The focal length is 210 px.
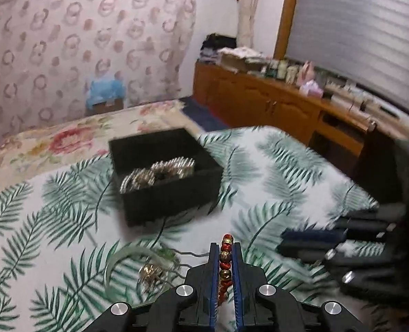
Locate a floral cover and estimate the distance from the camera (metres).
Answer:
[64, 138], 1.000 metres

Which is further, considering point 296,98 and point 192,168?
point 296,98

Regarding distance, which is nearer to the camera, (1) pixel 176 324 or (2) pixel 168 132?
(1) pixel 176 324

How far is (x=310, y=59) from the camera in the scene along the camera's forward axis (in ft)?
5.09

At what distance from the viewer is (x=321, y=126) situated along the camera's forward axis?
1194 mm

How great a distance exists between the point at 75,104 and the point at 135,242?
201.6cm

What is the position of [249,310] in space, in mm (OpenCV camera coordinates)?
(16, 53, 64)

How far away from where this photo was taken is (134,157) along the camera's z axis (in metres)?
0.32

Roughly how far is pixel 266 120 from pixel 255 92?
254mm

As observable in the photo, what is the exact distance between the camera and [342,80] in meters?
1.37

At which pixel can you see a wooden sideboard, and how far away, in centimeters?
[277, 104], 144.5 centimeters

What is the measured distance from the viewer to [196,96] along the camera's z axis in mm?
2327

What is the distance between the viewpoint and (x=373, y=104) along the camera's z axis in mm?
1145

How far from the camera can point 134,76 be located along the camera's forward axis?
1909 millimetres

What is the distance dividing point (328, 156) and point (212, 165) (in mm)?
1569

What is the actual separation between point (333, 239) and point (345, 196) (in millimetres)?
231

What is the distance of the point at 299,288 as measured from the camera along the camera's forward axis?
0.18 meters

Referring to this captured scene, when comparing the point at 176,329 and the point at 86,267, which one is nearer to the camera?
the point at 176,329

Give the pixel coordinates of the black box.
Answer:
(164,176)

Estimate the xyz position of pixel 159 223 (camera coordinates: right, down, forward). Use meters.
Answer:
(-0.056, 0.069, 0.247)
